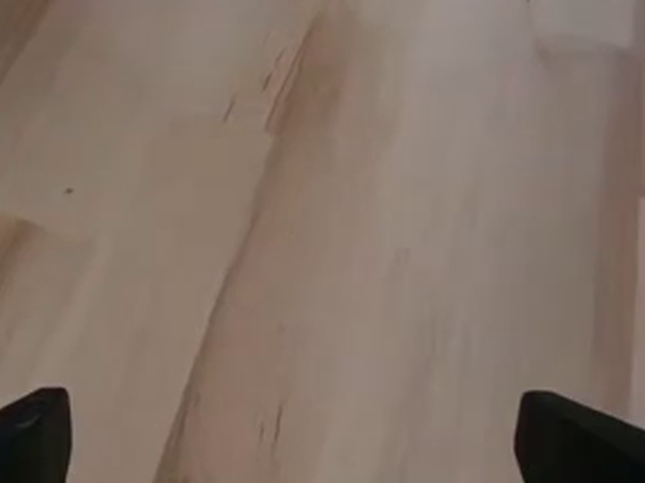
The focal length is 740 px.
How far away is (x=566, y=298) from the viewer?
26.8cm

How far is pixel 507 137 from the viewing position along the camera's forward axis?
304mm

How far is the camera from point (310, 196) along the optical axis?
278mm

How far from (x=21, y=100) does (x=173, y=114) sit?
0.061 metres

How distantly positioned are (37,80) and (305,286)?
0.462ft

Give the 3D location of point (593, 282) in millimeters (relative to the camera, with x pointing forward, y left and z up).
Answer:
(273, -95, -15)

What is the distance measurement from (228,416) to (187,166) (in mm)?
100

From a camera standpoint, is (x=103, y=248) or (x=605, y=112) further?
(x=605, y=112)

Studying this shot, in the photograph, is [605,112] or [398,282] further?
[605,112]

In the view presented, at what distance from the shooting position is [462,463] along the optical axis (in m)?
0.230

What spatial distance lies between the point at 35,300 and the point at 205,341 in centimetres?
6.0

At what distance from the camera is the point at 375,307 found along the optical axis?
0.256 m

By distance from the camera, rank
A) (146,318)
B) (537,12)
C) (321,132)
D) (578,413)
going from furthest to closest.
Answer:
(537,12), (321,132), (146,318), (578,413)

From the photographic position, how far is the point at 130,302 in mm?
245

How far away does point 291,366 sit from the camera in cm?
24.0

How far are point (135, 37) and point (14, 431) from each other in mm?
257

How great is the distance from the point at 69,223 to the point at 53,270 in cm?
2.0

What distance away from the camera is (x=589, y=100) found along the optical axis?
32.1cm

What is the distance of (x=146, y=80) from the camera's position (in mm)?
299

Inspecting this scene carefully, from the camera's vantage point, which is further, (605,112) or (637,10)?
(637,10)

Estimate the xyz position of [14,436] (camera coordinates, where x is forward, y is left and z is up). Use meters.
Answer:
(0.081, 0.036, -0.023)

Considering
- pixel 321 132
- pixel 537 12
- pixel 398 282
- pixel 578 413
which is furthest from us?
pixel 537 12

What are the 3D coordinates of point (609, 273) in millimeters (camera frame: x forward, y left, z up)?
(276, -101, -12)
